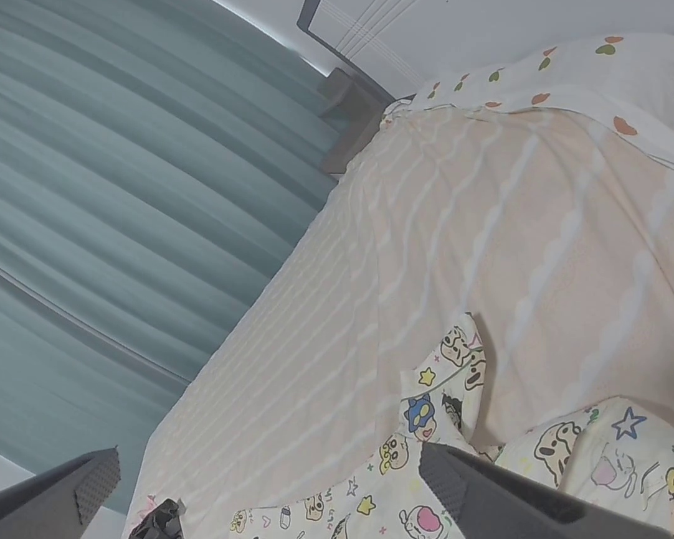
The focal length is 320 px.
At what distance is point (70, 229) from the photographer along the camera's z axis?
1208mm

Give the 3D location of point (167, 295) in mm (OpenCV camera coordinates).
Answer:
(-837, 127, 1454)

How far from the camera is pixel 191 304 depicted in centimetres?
150.2

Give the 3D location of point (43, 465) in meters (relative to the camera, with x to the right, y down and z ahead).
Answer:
(-2.111, 1.478, 1.484)

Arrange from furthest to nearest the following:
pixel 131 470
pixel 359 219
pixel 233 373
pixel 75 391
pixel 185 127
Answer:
pixel 131 470, pixel 75 391, pixel 185 127, pixel 233 373, pixel 359 219

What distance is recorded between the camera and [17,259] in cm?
113.9

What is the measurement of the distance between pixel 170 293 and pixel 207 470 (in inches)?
39.52

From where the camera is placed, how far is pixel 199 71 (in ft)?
3.963

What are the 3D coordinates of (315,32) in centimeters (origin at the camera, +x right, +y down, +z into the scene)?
(-3.6, -78.7, 94.8)

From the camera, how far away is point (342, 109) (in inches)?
50.82

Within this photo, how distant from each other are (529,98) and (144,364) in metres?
1.863

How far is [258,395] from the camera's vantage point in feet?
2.423

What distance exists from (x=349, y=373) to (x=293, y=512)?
0.231 m

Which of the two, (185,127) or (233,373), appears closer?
(233,373)

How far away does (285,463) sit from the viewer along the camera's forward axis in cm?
49.1

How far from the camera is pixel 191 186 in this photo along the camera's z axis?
1.345 metres

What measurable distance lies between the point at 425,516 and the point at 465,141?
1.468 ft

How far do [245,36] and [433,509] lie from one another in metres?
1.628

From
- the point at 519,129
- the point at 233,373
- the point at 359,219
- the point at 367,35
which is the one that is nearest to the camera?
the point at 519,129

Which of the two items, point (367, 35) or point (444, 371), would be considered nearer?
point (444, 371)

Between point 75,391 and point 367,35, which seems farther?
point 75,391

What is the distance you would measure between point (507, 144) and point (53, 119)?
1.709 meters

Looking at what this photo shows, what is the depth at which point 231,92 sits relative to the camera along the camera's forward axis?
1284mm
